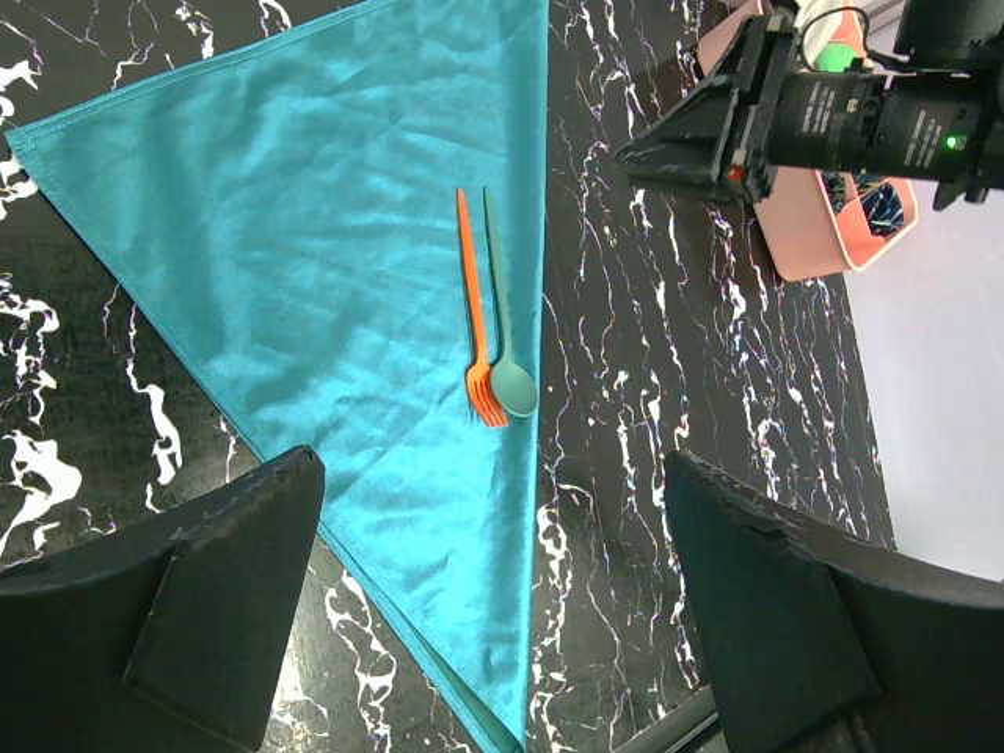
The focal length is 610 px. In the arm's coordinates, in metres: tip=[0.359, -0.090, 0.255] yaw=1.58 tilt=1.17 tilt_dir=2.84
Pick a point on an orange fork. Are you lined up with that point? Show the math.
Orange fork: at (479, 375)
Going straight down, the gripper lands at: (247, 484)
Gap right in the picture ≈ 0.152 m
Gap up in the picture ≈ 0.082 m
Picture right, in the arm's axes = (cos(yaw), sin(yaw)) = (cos(1.58), sin(1.58)) = (-0.009, 1.000)
Picture up, in the arm's axes = (-sin(yaw), cos(yaw)) = (-1.000, -0.009)
Move = gap right · picture right + gap up · picture up = 0.152 · (-0.009, 1.000) + 0.082 · (-1.000, -0.009) = (-0.083, 0.151) m
Goal = tip + move = (0.359, -0.090) + (-0.083, 0.151) = (0.276, 0.061) m
Distance to move = √((-0.083)² + 0.151²) = 0.172 m
Lined up (within 0.02 m)? 0.172 ≥ 0.02, so no
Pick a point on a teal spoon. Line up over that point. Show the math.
Teal spoon: at (513, 388)
Going straight down, the gripper lands at: (247, 484)
Gap right in the picture ≈ 0.180 m
Gap up in the picture ≈ 0.075 m
Picture right, in the arm's axes = (cos(yaw), sin(yaw)) = (cos(1.58), sin(1.58)) = (-0.009, 1.000)
Picture up, in the arm's axes = (-sin(yaw), cos(yaw)) = (-1.000, -0.009)
Move = gap right · picture right + gap up · picture up = 0.180 · (-0.009, 1.000) + 0.075 · (-1.000, -0.009) = (-0.077, 0.179) m
Goal = tip + move = (0.359, -0.090) + (-0.077, 0.179) = (0.282, 0.089) m
Distance to move = √((-0.077)² + 0.179²) = 0.195 m
Lined up to begin with (within 0.02 m)? 0.195 ≥ 0.02, so no
